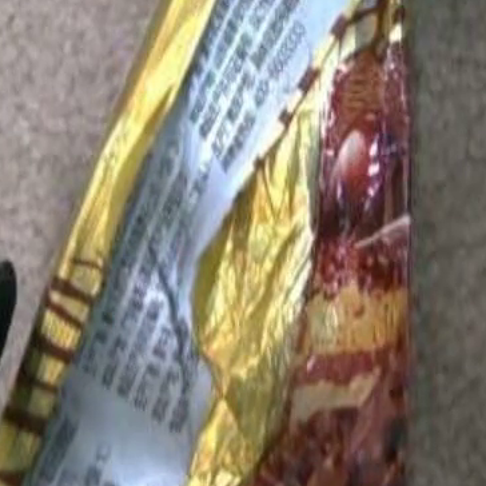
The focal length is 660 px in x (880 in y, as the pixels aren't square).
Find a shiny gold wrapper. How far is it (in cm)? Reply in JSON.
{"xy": [228, 329], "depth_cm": 11.7}
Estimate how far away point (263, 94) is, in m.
0.114
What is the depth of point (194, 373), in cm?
11.8
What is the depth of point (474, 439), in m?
0.129
